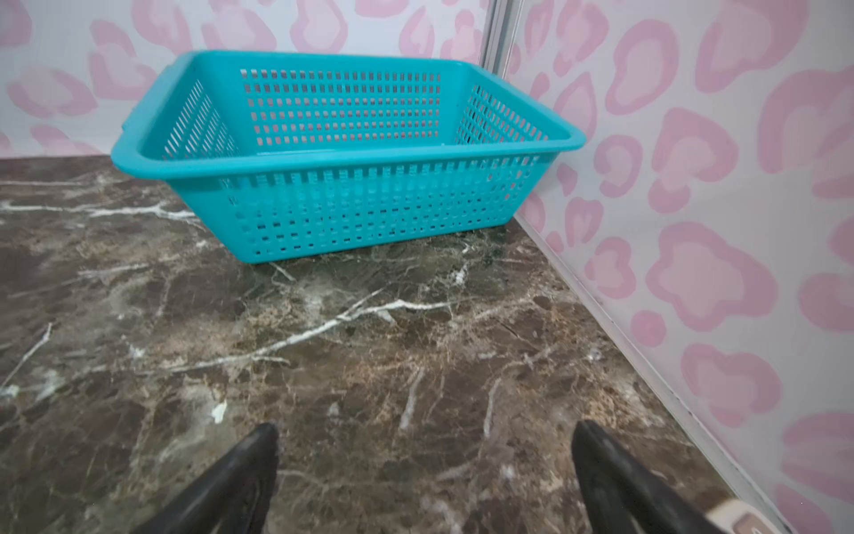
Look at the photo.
In gripper-forward terms, how far away is the teal basket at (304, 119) from the tips? (Unit: m) Round it. Reply in plain English. -> About 0.36 metres along the axis.
How far apart sideways are the gripper tips and the teal basket, and in what direction? (Unit: m) Round it. Reply in plain English. -> I'd say 0.15 metres left.
As the gripper's camera sees it, which way, up or down, to aim at the teal basket? Reply in plain English. -> Shift up, then it points at the teal basket.
